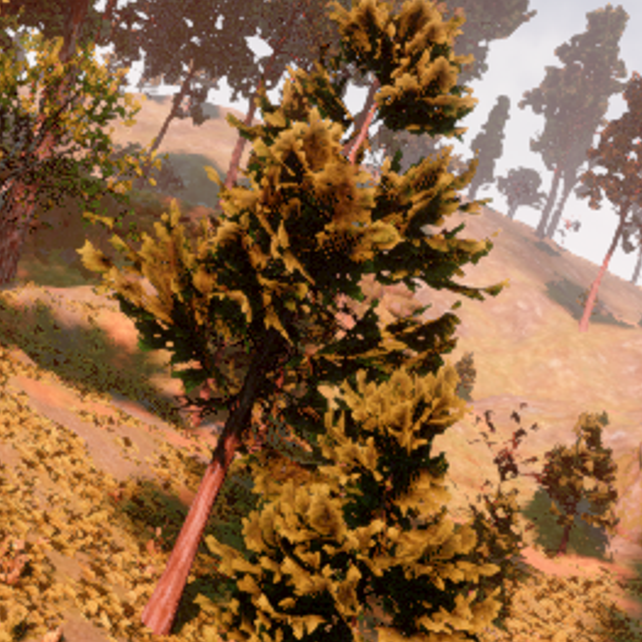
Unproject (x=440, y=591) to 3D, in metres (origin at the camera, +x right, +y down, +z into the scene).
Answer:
(1.13, 2.68, 9.20)

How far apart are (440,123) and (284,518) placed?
30.4 feet

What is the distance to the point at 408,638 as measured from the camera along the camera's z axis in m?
9.04

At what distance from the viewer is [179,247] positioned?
1419cm

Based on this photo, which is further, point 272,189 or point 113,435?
point 113,435

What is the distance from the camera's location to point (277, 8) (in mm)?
61258

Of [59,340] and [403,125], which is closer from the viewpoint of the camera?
[403,125]

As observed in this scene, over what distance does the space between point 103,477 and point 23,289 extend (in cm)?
1656

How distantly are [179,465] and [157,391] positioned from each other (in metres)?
11.8

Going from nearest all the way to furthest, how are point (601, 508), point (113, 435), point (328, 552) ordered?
point (328, 552), point (113, 435), point (601, 508)

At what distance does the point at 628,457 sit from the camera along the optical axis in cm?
4296

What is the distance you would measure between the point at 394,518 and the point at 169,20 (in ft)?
217

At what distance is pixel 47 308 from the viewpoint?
114 ft

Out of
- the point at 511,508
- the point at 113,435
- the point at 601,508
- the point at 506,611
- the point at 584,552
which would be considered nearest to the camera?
the point at 113,435

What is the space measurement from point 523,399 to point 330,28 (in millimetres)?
30749

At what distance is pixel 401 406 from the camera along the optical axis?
8543mm

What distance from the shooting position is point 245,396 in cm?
1644

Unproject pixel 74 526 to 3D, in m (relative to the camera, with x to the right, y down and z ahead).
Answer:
(-5.77, 4.56, 18.51)

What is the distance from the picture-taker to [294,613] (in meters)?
9.24

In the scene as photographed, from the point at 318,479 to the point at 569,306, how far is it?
74.6 m

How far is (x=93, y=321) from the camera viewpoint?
37117 mm

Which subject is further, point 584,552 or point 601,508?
point 601,508

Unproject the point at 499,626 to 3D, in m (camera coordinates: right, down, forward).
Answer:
(4.82, 8.45, 26.24)
